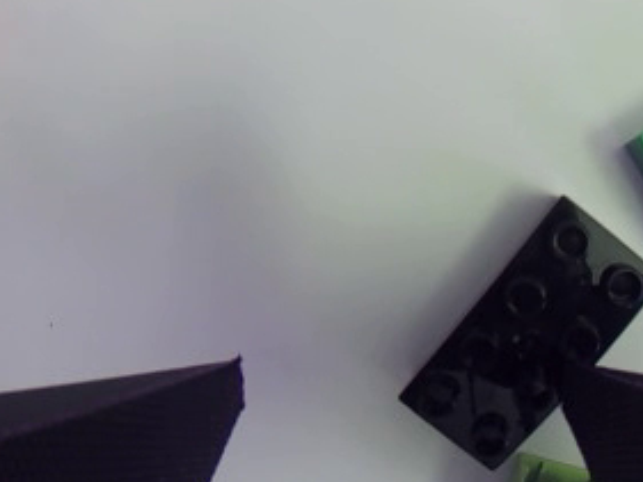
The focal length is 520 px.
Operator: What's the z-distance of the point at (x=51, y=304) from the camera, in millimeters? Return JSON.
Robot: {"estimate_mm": 195}
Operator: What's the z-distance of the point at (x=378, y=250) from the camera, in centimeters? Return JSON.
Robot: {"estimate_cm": 14.1}
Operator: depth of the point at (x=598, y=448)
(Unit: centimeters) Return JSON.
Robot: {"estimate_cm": 8.8}
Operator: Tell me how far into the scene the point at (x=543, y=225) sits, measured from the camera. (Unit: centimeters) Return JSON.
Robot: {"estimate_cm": 11.3}
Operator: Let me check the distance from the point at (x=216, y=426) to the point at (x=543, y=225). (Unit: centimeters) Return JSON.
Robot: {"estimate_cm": 8.6}
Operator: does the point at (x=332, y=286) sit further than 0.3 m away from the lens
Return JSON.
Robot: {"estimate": false}
